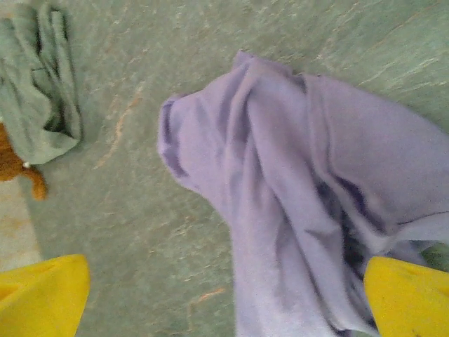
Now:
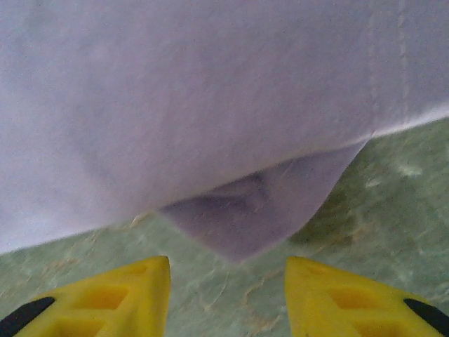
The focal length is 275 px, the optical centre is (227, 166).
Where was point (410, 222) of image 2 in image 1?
out of view
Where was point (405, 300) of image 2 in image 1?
on the gripper
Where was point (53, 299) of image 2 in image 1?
on the gripper
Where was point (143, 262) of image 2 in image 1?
on the gripper
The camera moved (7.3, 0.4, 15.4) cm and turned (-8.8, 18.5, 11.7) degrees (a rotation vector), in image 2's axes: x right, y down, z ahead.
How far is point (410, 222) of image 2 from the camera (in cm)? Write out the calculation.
Same point in image 1: out of view, so can't triangulate
Depth by eye: about 8.8 cm
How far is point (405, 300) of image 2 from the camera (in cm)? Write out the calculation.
Same point in image 1: it moves with the camera, so can't triangulate
Depth by eye: about 6.3 cm
